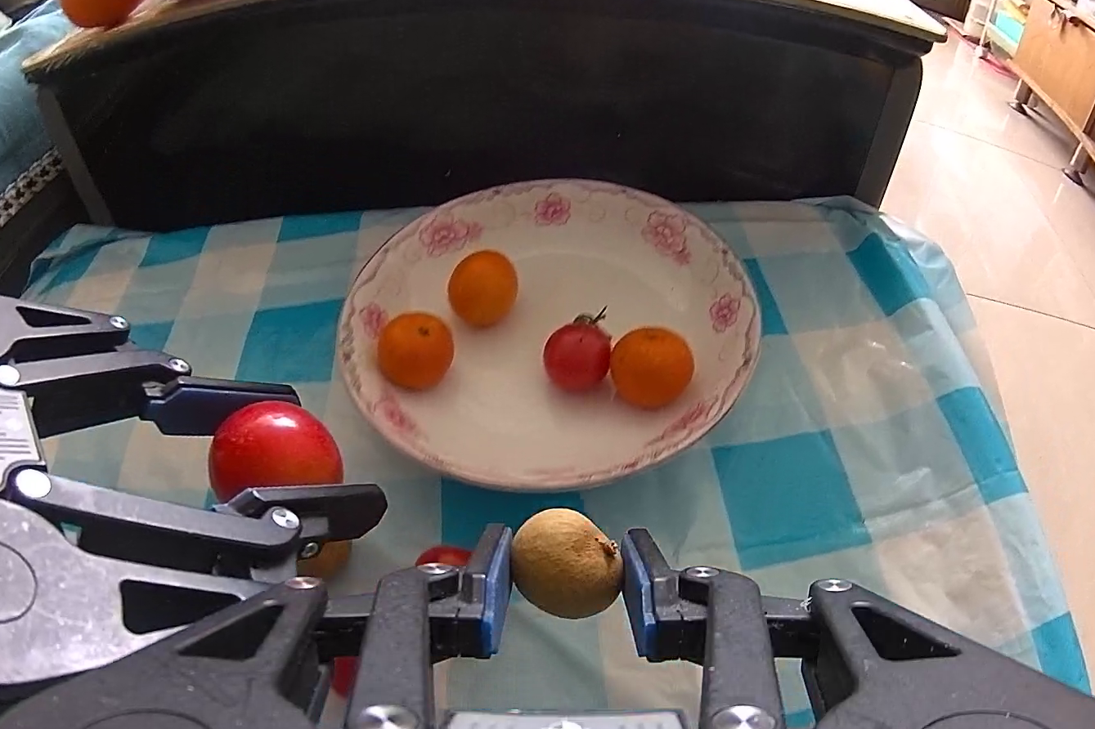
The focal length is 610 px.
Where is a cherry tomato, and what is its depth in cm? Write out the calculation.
Pixel: (576, 356)
Endpoints: (547, 377), (610, 339)
Size in the image = √((610 - 547)² + (377 - 339)²) = 74 px
Physical size ≈ 3.0 cm
Depth = focal length × physical size / size in the image = 610 × 3.0 / 74 = 24.7 cm
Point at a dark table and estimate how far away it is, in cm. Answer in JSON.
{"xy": [477, 70], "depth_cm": 29.1}
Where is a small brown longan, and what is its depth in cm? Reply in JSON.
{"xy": [568, 562], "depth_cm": 12.9}
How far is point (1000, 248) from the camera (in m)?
0.803
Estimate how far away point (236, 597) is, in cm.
10.3
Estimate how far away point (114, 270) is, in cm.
33.2
